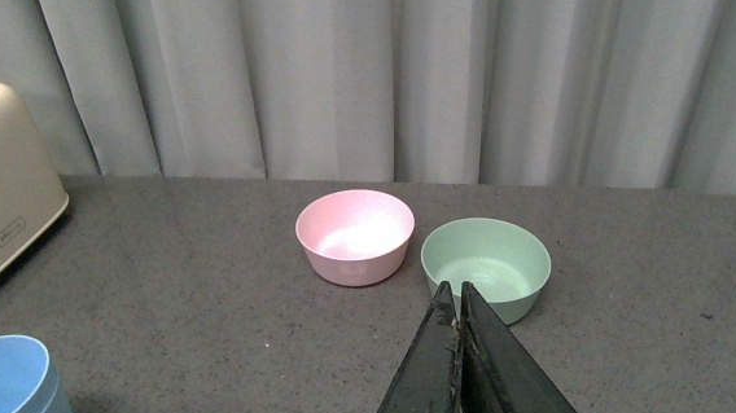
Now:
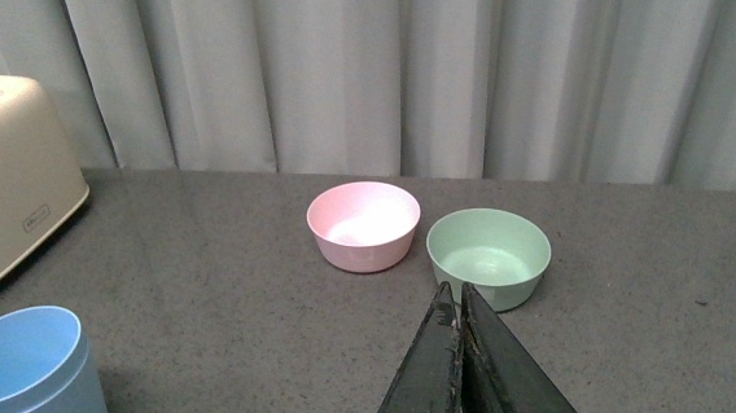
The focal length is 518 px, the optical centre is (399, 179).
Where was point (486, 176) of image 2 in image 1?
[482, 181]
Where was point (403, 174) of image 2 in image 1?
[397, 179]
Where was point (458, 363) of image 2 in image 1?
on the gripper
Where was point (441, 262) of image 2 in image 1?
[435, 274]
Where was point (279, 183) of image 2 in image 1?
[268, 190]
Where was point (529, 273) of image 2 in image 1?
[528, 287]
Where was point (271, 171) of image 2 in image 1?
[260, 177]
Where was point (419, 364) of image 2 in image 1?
on the gripper
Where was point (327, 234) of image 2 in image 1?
[316, 247]
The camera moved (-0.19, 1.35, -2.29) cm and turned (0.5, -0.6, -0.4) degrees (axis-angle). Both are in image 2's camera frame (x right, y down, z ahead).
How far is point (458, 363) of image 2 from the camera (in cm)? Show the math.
Match in image 1: it moves with the camera, so can't triangulate
Depth ≈ 7.9 cm
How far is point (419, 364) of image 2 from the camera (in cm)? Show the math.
Match in image 1: it moves with the camera, so can't triangulate
Depth ≈ 7.6 cm
